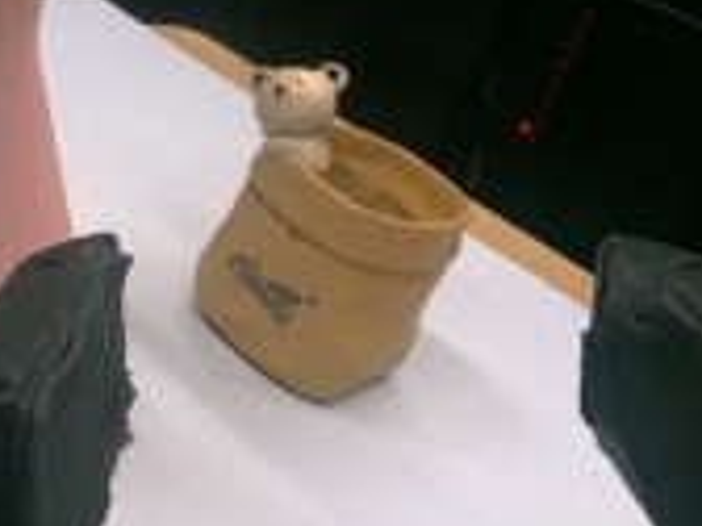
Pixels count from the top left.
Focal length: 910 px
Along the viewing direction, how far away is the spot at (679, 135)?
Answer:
approximately 170.7 centimetres
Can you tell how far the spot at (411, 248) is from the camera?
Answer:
approximately 29.6 centimetres
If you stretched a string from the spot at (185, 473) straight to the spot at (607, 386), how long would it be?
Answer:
approximately 19.2 centimetres
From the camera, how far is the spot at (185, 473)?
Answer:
approximately 26.9 centimetres
